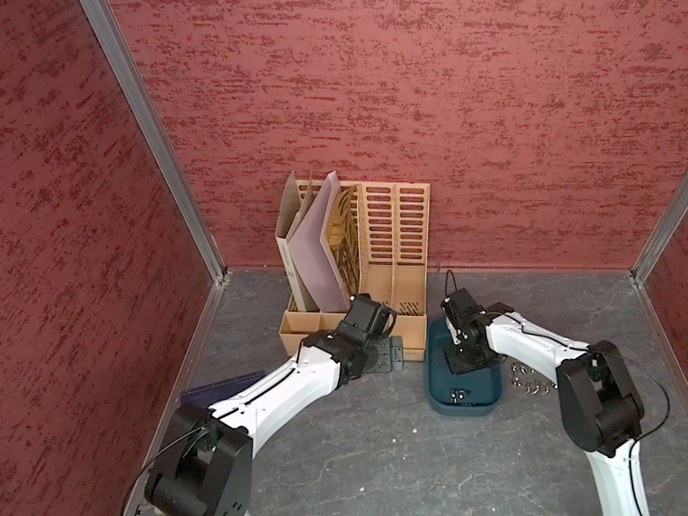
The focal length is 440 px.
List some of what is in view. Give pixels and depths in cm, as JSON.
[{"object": "pink paper folder", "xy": [323, 279], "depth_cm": 102.4}, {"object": "patterned gold black booklet", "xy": [344, 234], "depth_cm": 103.3}, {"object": "pile of silver wing nuts", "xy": [455, 395], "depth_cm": 97.9}, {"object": "beige plastic file organizer", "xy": [377, 235], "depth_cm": 117.8}, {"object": "brown cardboard folder", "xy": [293, 203], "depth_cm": 98.5}]
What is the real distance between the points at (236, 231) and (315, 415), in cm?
54.9
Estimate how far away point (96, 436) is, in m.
0.794
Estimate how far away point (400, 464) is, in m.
0.892
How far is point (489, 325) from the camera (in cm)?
73.9
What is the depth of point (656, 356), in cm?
107.3
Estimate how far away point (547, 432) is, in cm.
94.3
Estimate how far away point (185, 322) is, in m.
1.106
